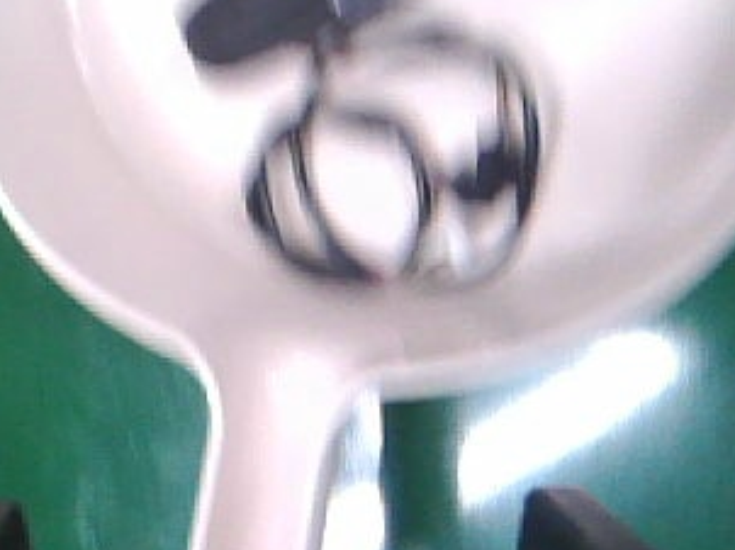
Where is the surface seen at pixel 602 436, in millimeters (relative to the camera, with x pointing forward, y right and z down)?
(308, 58, 41)

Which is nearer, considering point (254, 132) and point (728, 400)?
point (728, 400)

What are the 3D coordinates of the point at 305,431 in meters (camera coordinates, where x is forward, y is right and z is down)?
(0.269, -0.014, 0.035)

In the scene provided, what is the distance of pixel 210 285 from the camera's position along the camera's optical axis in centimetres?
30.7

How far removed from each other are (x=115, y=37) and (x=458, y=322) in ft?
0.422

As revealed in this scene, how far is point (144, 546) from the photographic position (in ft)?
1.164

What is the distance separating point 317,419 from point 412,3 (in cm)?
11.1

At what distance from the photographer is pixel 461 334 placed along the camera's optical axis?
28.6 centimetres

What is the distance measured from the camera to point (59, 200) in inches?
11.88

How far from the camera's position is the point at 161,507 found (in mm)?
352

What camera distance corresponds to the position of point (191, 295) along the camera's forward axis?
11.71 inches

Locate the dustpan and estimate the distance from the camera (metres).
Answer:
(621, 62), 0.297 metres

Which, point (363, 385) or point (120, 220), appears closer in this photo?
point (363, 385)

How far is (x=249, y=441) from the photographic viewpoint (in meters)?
0.270

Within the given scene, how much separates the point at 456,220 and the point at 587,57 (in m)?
0.051

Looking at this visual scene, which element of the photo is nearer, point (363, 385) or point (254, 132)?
point (363, 385)

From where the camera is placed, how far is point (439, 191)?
31.1 cm
